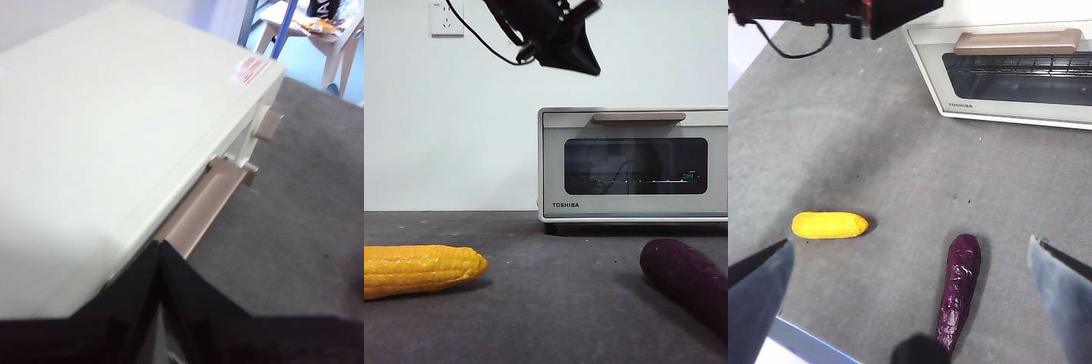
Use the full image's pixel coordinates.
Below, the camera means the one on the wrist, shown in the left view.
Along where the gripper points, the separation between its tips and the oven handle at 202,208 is 98 millimetres.
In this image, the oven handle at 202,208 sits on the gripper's right.
